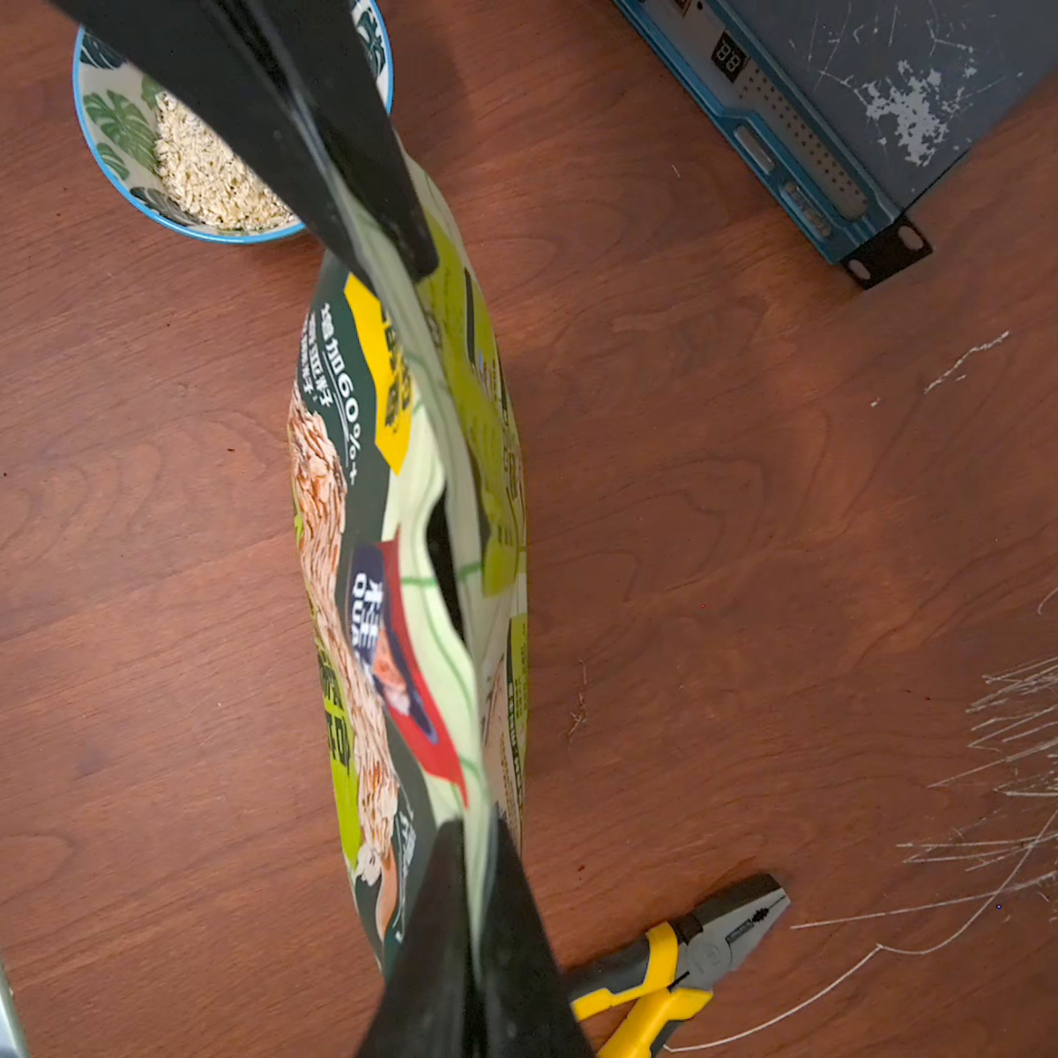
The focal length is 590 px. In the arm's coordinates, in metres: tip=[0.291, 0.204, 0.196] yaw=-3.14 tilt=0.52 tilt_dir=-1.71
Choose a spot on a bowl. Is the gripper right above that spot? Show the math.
Bowl: pixel (111, 85)
Going straight down, the gripper lands at: (451, 655)
Error right in the image ≈ -0.142 m
Error up in the image ≈ 0.220 m
Image right, in the arm's axes = (cos(yaw), sin(yaw)) = (cos(-3.14), sin(-3.14)) = (-1.000, -0.002)
Image up, in the arm's axes = (-sin(yaw), cos(yaw)) = (0.002, -1.000)
Move = error right × image right + error up × image up = -0.142 × (-1.000, -0.002) + 0.220 × (0.002, -1.000) = (0.142, -0.220) m
Goal = tip + move = (0.291, 0.204) + (0.142, -0.220) = (0.433, -0.016) m
Length of the move = √(0.142² + (-0.220)²) = 0.262 m
Lined up (within 0.02 m)? 0.262 ≥ 0.02, so no
